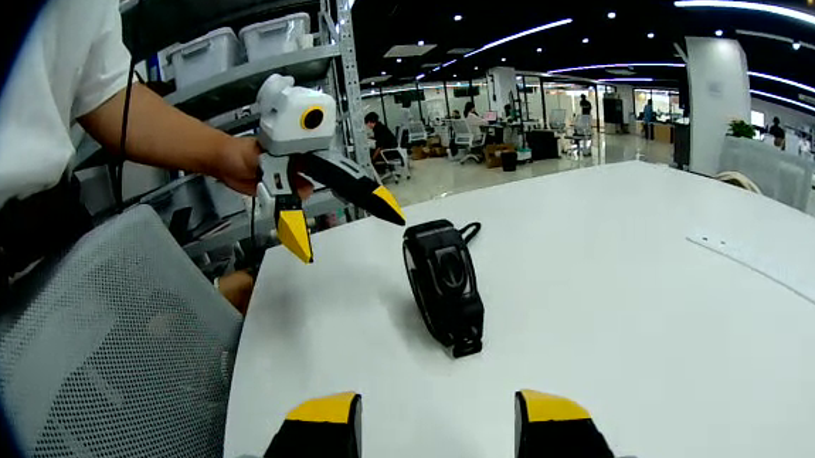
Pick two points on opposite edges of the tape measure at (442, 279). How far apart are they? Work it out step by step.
Actual size ≈ 10.1 cm
Endpoints: (440, 220), (446, 346)
Size in pixels = √((446 − 440)² + (346 − 220)²) = 126 px
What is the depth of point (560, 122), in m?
4.76
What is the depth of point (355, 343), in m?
0.25
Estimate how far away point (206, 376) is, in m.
0.20
